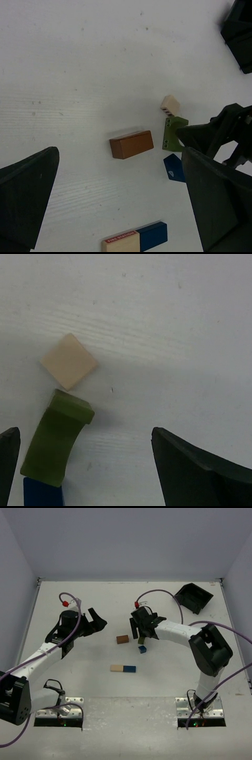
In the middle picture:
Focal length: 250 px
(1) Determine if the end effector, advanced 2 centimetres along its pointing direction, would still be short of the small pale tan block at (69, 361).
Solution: Yes
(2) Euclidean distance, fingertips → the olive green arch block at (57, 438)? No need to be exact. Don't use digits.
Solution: Three centimetres
